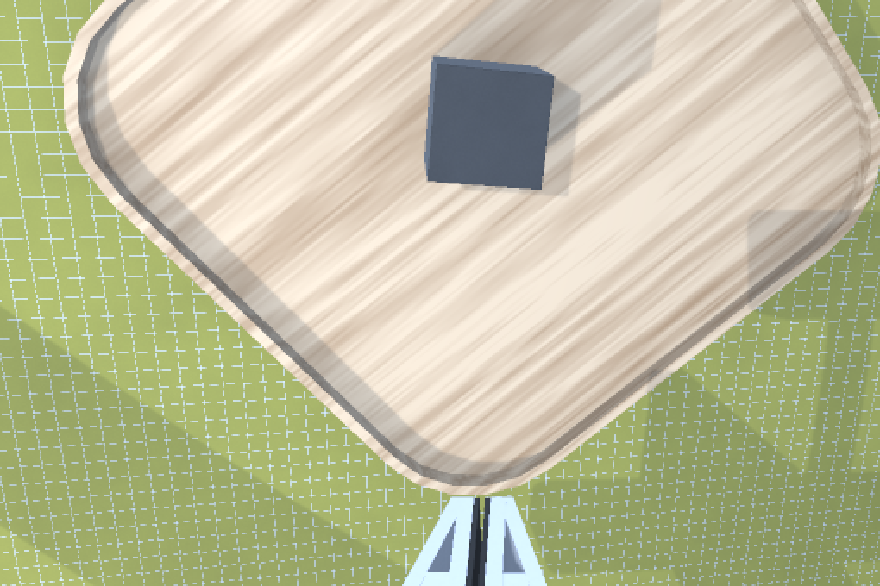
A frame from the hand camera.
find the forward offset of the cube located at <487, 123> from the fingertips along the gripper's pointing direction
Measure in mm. 190 mm
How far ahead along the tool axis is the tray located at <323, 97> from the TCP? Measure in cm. 22.6 cm
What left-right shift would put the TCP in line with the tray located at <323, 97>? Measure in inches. Left 3.4 in
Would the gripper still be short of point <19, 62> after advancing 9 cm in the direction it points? Yes
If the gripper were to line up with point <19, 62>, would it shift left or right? Left
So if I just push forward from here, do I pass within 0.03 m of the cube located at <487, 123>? Yes
